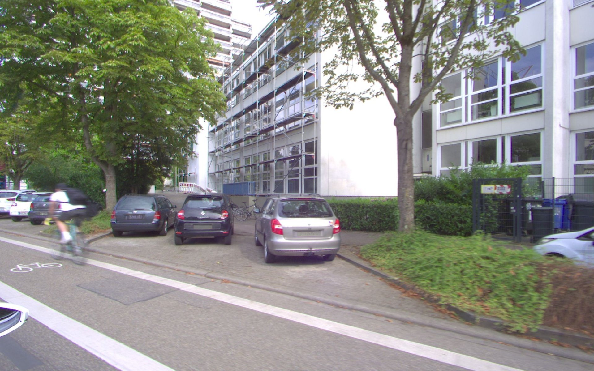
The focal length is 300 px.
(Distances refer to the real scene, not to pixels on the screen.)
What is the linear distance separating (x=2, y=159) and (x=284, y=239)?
1012 inches

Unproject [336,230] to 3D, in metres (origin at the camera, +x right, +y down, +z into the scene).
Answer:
(0.81, 0.80, 6.35)

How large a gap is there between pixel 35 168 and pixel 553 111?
1476 inches

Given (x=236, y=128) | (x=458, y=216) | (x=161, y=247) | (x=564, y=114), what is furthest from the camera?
(x=236, y=128)

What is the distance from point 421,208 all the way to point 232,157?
17.0 meters

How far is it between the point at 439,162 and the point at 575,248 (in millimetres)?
13305

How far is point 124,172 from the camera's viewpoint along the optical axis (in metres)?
21.0

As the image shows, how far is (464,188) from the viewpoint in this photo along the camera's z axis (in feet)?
36.1

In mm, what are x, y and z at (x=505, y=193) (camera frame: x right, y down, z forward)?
(6389, 72, 9330)

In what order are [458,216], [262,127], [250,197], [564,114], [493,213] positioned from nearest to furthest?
[458,216]
[493,213]
[564,114]
[250,197]
[262,127]

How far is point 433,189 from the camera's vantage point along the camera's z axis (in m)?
11.1

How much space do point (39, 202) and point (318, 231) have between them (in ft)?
46.4

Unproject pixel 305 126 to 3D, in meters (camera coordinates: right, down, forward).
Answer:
(0.45, -3.40, 16.73)

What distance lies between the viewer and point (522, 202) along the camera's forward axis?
29.7 feet

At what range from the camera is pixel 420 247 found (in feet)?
20.4

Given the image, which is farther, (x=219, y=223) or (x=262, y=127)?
(x=262, y=127)

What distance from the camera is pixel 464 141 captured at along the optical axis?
1624 cm

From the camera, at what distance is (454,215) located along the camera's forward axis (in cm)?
1033

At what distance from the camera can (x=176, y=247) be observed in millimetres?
8597

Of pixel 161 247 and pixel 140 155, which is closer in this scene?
pixel 161 247

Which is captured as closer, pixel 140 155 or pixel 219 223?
pixel 219 223

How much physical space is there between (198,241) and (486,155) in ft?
63.1

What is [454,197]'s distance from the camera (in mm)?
10760
